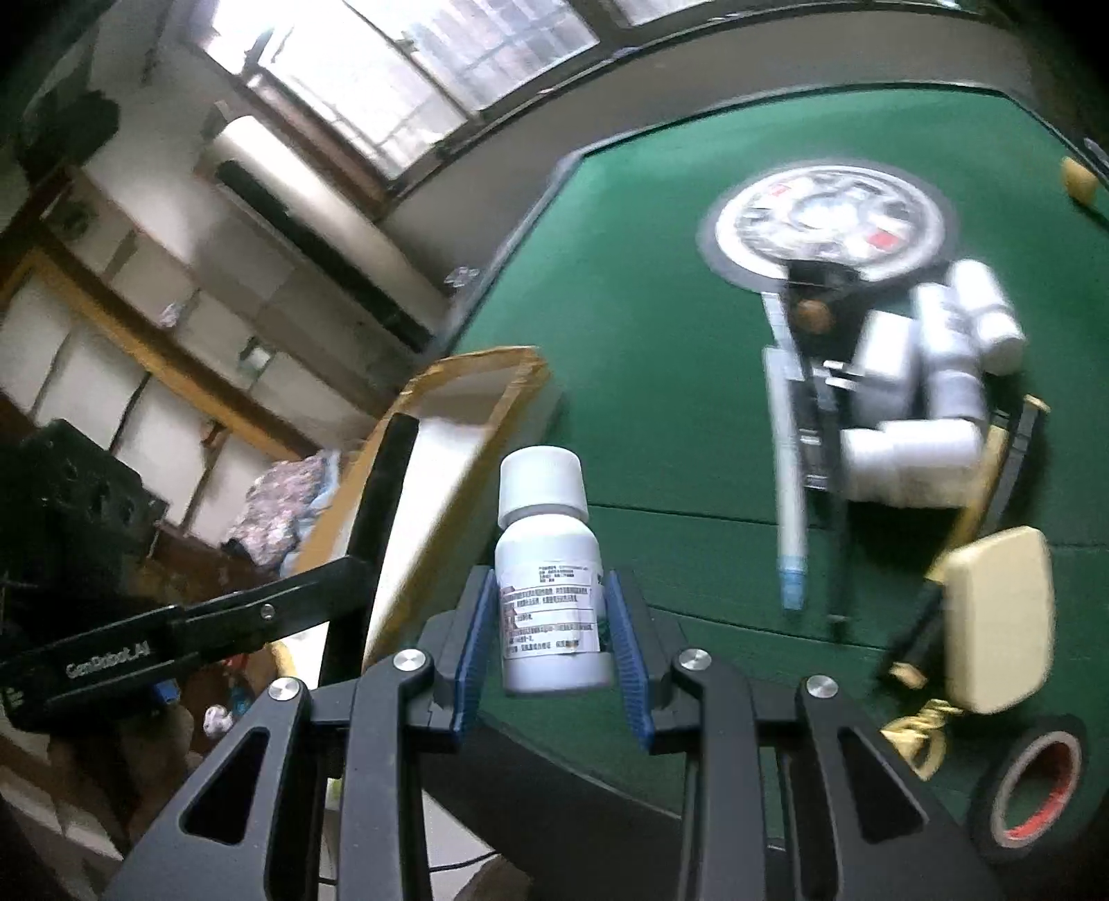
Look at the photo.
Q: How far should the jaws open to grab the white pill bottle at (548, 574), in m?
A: 0.031 m
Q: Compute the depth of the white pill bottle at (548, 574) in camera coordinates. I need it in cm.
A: 11.6 cm
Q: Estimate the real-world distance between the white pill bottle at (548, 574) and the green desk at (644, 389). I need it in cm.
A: 18.0 cm
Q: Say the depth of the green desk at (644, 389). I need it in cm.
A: 26.6 cm
